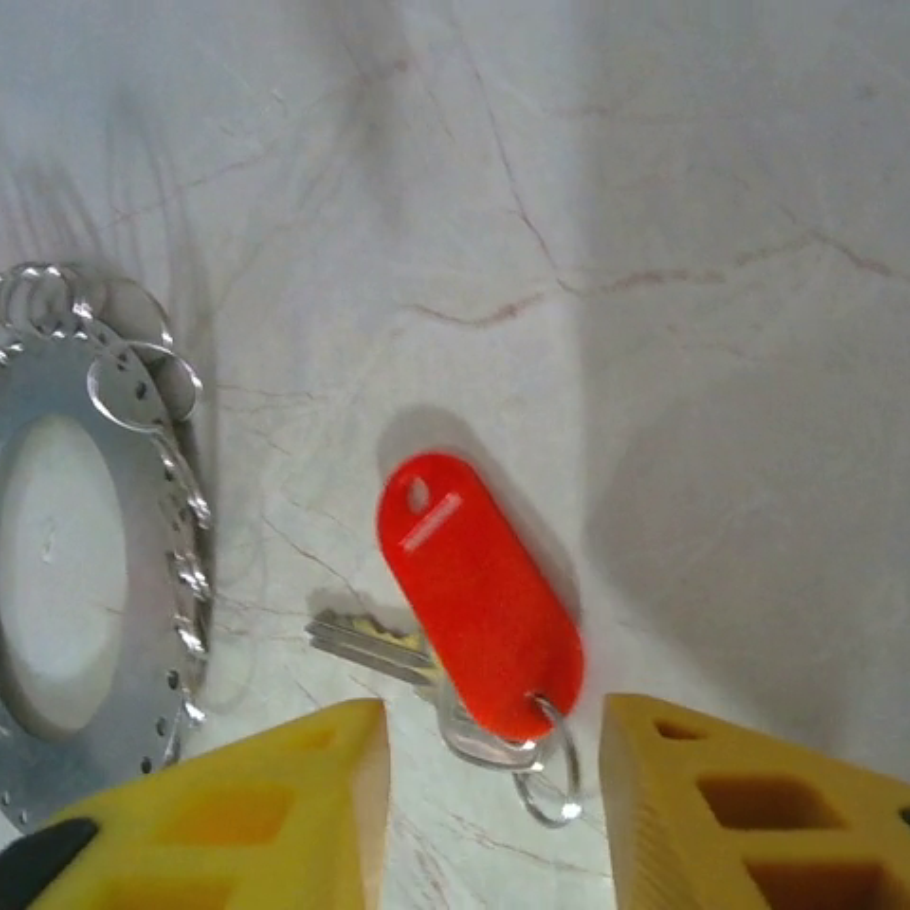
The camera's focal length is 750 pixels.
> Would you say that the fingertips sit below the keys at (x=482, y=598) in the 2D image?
Yes.
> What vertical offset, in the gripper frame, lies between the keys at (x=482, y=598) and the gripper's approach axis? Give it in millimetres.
Moving 3 mm up aligns it.
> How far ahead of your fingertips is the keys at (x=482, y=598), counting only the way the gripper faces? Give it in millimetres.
24 mm along the approach axis.
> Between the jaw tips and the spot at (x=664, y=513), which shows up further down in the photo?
In the photo, the jaw tips appear further down.
